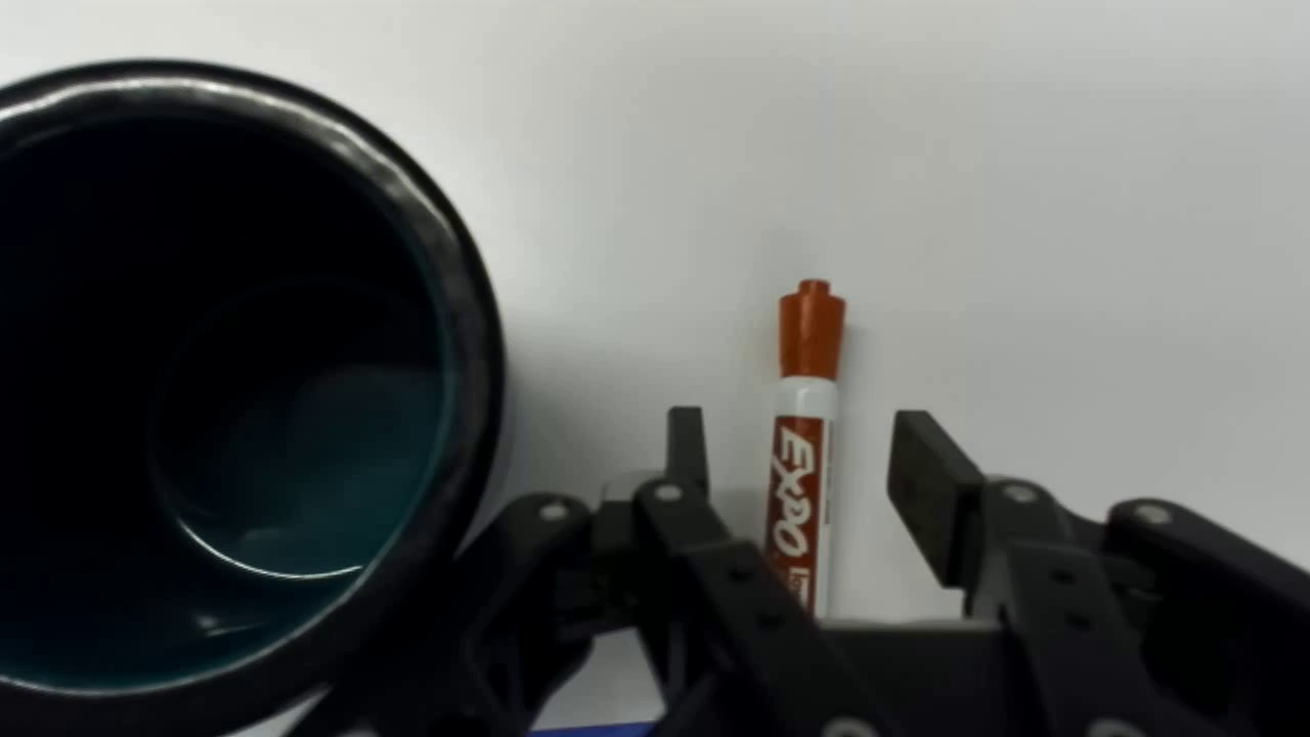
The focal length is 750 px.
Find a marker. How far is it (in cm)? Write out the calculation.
Pixel: (811, 339)
Edge pixels: (772, 445), (830, 448)
Span in the image = √((830 - 772)² + (448 - 445)²) = 58 px
Real span ≈ 1.6 cm
Depth = focal length · real span / span in the image = 750 · 1.6 / 58 = 20.7 cm
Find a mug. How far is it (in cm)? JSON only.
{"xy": [465, 339], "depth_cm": 11.8}
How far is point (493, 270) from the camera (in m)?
0.22
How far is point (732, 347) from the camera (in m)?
0.22
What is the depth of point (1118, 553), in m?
0.12
